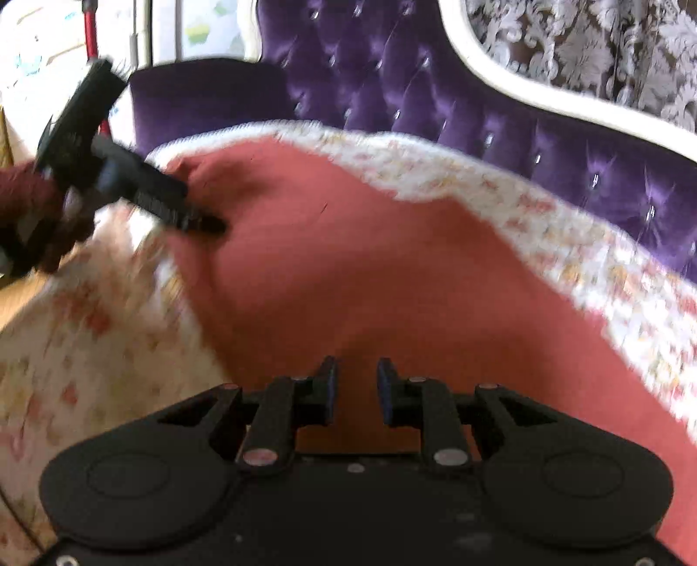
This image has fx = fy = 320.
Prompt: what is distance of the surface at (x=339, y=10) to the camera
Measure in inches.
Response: 19

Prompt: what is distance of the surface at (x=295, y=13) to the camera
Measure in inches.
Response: 20

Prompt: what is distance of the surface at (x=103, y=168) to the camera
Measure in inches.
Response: 7

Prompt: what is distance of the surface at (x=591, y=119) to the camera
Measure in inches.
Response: 14

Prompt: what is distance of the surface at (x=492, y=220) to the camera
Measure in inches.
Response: 12

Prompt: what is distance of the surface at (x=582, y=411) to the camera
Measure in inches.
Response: 6

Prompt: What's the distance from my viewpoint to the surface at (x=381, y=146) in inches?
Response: 20

